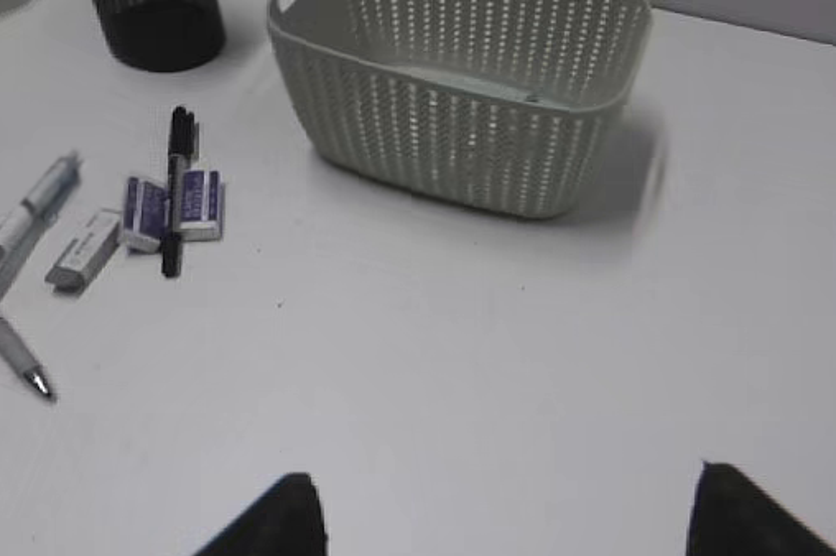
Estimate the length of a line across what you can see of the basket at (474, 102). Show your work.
Physical span ≈ 18.6 cm
Edge pixels: (295, 109), (621, 109)
Apparent span = 621 - 295 = 326 px
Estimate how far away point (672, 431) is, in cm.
40.5
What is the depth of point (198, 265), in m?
0.44
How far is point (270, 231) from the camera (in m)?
0.46
